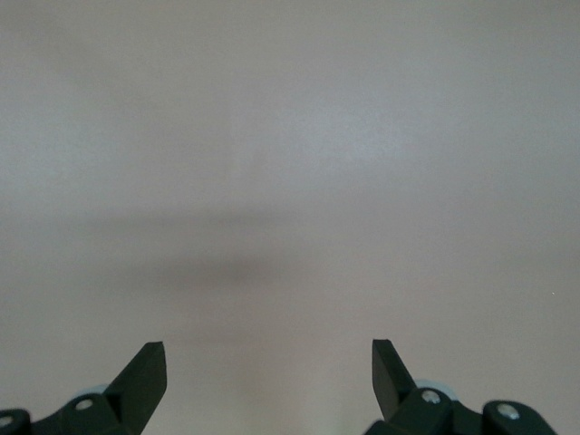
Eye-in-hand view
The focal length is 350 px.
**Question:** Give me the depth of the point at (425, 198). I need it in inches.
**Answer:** The depth is 23.3 in.

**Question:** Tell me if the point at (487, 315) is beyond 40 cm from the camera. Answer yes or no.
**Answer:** Yes

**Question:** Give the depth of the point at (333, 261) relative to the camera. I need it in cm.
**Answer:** Estimated at 61.3 cm.

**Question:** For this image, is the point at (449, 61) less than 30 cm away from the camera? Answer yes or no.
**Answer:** No

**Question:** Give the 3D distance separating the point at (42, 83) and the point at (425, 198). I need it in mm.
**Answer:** It comes to 662 mm.

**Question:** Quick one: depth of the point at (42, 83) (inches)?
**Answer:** Depth: 22.4 in.

